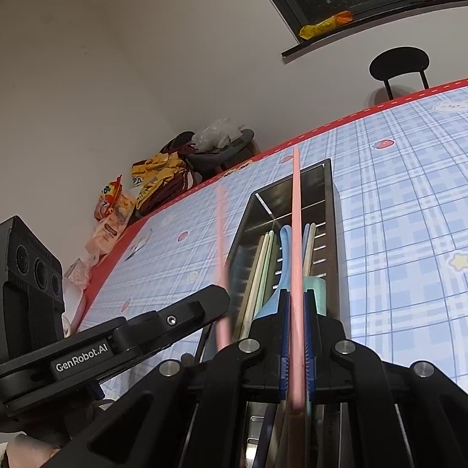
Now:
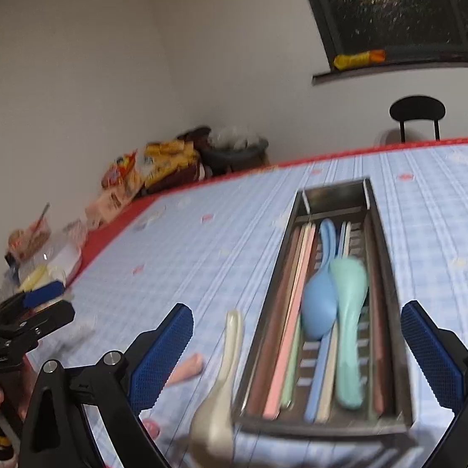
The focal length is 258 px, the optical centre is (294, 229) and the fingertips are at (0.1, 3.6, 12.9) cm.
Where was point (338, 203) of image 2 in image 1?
[304, 198]
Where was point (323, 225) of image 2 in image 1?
[283, 231]
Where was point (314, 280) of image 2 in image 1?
[264, 311]
